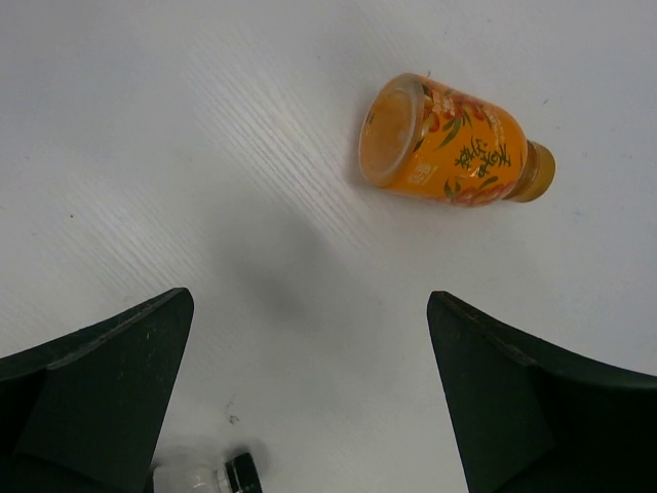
<question>Someone named the side of the black cap near (x=245, y=475) that the orange bottle near (x=447, y=144) is on and got it wrong. Which side did they name, left or right?</question>
<answer>Left</answer>
<question>Knock the orange bottle near (x=447, y=144) into the black cap near (x=245, y=475): which way does the black cap near (x=245, y=475) go on camera, left or right?</question>
<answer>Left</answer>
